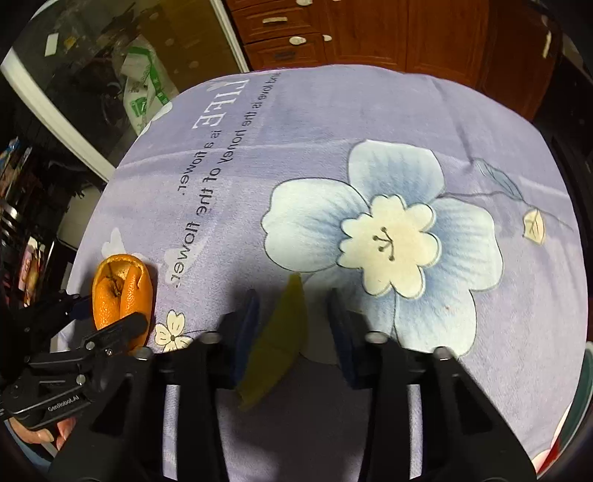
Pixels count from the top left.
Input: Can you tell me whether the point at <368, 348> or the point at <132, 123> is closer to the camera?
Output: The point at <368, 348>.
Input: Where in the image do you see a lilac tablecloth, and how far from the camera (in metres)? Write 'skip' for anything that's not in the picture.
Output: <370, 104>, 0.185 metres
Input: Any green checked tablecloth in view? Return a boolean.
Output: False
Input: Find out if the point at <162, 200> is farther than 0.3 metres from the camera
Return a boolean.
Output: False
